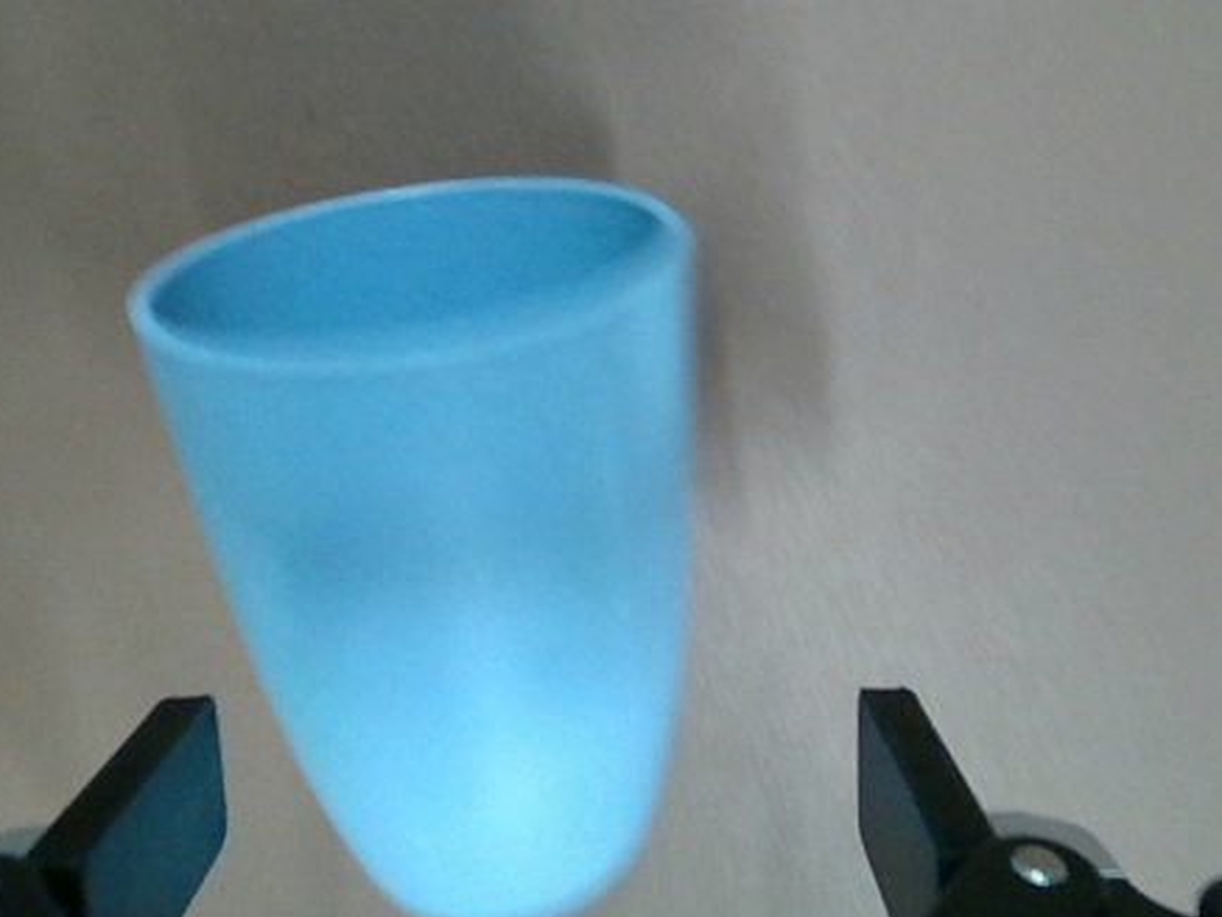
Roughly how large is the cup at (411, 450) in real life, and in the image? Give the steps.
True size ≈ 11.1 cm
Edges: (411, 185), (411, 912)
Apparent size = 912 - 185 = 727 px
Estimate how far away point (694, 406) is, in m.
0.202
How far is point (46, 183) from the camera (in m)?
0.190
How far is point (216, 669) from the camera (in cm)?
21.3
